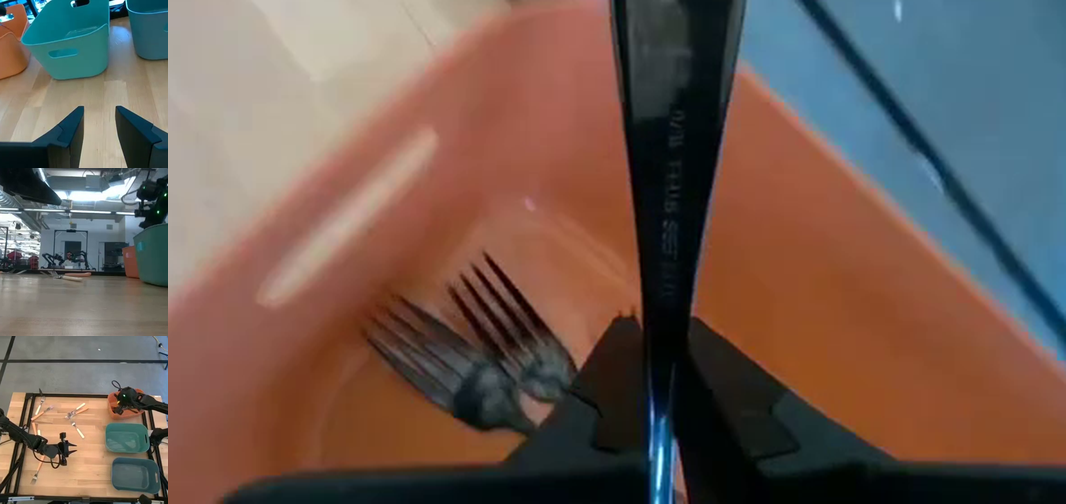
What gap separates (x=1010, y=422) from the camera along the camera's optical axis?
0.230 m

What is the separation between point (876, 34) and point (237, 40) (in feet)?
5.752

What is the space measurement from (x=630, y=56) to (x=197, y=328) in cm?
10.1

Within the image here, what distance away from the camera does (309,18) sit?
239 millimetres

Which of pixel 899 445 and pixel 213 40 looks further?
pixel 899 445

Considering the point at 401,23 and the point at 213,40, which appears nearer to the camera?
the point at 213,40

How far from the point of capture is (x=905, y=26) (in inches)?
67.14

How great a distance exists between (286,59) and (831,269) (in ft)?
0.765

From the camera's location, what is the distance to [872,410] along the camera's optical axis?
0.263 metres

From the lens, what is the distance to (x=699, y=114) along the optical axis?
0.069m

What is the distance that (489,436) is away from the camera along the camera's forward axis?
0.229m

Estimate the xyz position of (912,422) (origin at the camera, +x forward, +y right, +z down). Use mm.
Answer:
(256, 128, 74)

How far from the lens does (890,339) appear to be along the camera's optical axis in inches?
9.24

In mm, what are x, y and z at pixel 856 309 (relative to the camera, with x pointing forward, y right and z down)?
(232, 94, 23)

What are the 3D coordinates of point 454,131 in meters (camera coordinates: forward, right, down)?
(0.152, -0.043, -0.032)

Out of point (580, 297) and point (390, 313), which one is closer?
point (390, 313)

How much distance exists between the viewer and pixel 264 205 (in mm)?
218

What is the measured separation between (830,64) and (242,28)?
5.089ft

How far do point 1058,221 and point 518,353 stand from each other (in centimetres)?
205.1

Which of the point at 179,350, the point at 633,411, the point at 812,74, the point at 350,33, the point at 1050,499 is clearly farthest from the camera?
the point at 812,74

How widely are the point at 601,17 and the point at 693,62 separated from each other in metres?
0.100

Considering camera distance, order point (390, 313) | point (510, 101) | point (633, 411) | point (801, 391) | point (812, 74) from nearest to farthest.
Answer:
point (633, 411) < point (510, 101) < point (390, 313) < point (801, 391) < point (812, 74)

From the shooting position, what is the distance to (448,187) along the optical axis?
194mm
